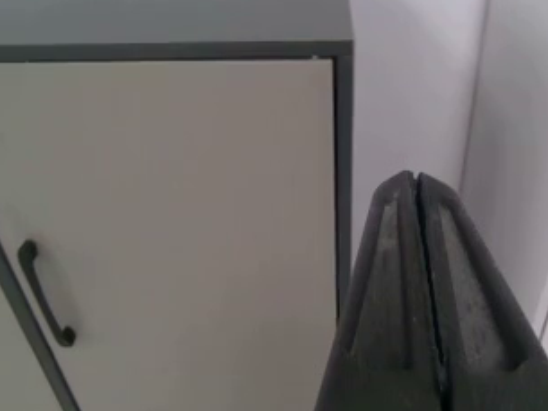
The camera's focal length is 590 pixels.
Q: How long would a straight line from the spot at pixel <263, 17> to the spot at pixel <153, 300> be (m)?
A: 0.233 m
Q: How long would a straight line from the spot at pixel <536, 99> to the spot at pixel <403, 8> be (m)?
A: 0.207 m
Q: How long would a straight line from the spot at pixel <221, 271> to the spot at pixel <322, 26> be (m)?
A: 0.197 m
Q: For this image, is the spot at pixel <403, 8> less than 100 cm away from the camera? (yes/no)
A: yes
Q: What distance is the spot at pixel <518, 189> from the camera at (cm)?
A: 51.9 cm
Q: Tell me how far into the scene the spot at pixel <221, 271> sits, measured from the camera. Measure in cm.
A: 45.9 cm
